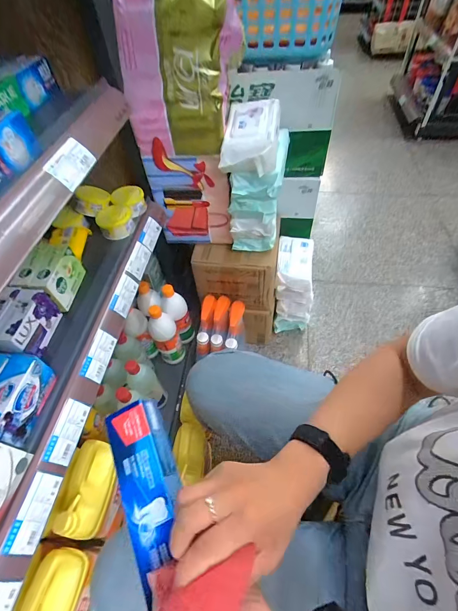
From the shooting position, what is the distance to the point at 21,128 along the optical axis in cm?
34.6

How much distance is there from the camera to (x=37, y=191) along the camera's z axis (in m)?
0.37

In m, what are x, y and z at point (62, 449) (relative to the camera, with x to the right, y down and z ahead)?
(-0.218, 0.188, 0.402)

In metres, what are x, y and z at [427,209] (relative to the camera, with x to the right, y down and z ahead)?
(0.760, -0.368, 1.184)

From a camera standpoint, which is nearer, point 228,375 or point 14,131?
point 14,131

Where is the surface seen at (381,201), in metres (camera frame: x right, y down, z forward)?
(0.680, -0.463, 1.373)

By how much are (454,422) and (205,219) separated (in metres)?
0.62

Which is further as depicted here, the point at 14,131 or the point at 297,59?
the point at 297,59

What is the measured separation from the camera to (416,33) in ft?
5.03

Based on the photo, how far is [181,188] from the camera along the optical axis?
0.68 m

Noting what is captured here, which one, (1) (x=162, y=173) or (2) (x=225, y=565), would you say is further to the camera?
(1) (x=162, y=173)

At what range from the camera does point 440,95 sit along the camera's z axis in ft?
4.93

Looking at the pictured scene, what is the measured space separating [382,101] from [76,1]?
1674 mm

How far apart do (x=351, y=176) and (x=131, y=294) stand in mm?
1185

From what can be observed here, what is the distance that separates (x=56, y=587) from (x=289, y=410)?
43.3 centimetres

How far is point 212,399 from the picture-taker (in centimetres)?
54.1

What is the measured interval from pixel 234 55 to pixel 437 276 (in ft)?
3.29

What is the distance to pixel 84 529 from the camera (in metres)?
0.52

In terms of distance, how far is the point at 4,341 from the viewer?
41.2 cm

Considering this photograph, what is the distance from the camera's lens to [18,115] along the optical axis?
339mm

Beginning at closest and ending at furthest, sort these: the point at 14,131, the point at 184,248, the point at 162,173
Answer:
the point at 14,131 < the point at 162,173 < the point at 184,248

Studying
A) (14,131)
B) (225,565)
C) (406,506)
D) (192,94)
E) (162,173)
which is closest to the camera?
(225,565)

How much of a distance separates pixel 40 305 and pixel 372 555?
0.51 meters
